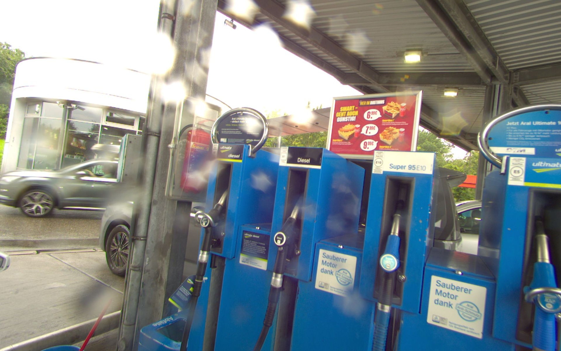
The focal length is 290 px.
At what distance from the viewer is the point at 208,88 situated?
1.95 meters

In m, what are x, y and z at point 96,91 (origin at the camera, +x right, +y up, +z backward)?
(-8.14, 3.87, -12.68)

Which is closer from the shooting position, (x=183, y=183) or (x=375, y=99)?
(x=375, y=99)

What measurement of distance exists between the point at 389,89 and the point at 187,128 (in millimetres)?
1213

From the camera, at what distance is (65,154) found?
42.8 feet

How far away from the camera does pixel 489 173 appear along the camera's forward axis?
1185mm

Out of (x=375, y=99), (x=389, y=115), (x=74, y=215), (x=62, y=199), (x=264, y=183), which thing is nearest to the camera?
(x=375, y=99)

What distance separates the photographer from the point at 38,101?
13481mm

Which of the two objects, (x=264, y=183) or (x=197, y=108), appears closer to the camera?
(x=264, y=183)

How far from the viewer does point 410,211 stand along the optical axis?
1983mm

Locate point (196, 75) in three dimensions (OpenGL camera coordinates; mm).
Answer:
(-568, 690, -1922)

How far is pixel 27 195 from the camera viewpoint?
6.64m

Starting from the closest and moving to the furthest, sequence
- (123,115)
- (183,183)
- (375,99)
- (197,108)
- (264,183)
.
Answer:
(375,99)
(264,183)
(183,183)
(197,108)
(123,115)

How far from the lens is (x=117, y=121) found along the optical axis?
16.2m

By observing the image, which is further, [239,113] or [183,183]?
[183,183]

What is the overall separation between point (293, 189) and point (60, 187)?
24.5 feet

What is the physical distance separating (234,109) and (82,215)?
8171 mm

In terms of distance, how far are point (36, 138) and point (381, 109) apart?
1681cm

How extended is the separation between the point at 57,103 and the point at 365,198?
15.6 m

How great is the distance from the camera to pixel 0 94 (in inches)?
1260

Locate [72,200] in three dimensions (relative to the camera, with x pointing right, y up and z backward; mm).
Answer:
(-5150, -404, -7095)

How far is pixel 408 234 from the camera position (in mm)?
2171

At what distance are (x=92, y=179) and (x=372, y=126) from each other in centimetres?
796
